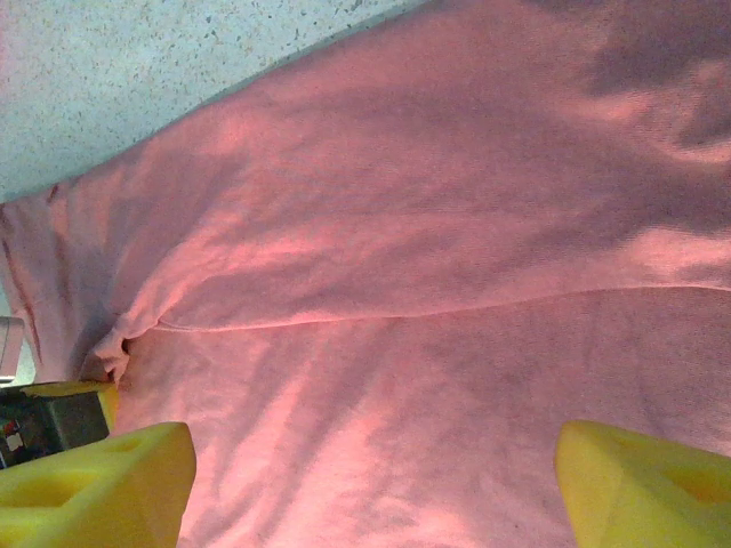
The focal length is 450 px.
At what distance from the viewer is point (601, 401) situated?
0.173 meters

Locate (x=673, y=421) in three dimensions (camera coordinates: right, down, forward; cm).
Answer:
(11.1, 5.2, 16.1)

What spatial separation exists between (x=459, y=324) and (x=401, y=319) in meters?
0.030

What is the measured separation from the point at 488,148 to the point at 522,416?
114 mm

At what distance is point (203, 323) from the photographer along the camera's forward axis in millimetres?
286

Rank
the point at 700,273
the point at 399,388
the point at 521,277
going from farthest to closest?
the point at 399,388
the point at 521,277
the point at 700,273

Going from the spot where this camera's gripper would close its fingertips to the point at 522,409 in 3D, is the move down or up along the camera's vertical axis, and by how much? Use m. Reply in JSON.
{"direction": "down", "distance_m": 0.021}

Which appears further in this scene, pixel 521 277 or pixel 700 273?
pixel 521 277

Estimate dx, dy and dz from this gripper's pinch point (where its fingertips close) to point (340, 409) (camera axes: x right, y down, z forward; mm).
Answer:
(-16, 37, 153)

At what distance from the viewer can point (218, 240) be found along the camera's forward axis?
268mm

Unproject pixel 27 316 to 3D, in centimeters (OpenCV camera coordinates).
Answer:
(-36.0, 4.0, 46.9)

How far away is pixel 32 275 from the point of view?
0.451m

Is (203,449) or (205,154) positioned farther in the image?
(203,449)

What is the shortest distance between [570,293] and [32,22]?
478mm

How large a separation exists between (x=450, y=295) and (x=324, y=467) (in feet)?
0.435

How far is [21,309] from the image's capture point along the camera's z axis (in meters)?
0.476

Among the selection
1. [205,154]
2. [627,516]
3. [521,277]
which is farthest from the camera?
[205,154]

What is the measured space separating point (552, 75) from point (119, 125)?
0.999 ft

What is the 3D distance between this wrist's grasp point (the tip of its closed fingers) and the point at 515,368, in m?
0.115

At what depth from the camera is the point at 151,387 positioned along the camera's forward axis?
0.351m

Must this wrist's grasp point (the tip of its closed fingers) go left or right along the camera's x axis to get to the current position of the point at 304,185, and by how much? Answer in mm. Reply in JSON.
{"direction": "left", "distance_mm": 34}

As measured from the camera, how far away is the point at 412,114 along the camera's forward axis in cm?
20.0

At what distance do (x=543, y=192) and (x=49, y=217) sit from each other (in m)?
0.431

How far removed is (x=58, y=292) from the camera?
42.3 centimetres

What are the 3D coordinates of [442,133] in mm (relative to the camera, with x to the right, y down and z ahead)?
(33, -63, 194)

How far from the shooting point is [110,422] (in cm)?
33.8

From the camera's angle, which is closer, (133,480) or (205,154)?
(133,480)
